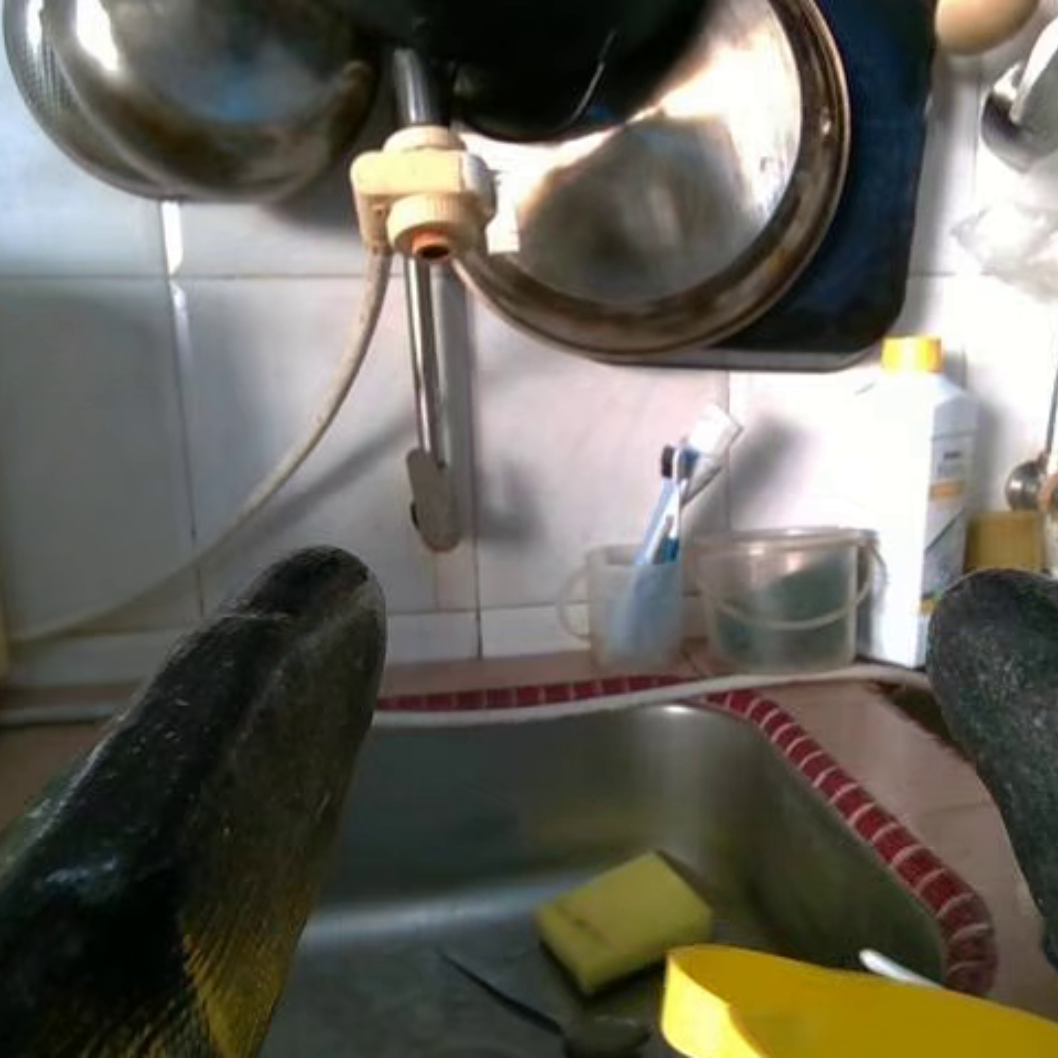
Tell me the width of the yellow sponge in the real world. Answer in centimetres. No need to be exact.
Answer: 6 cm
Let me know the length of the yellow sponge. Answer in centimetres. No need to be exact.
Answer: 10 cm
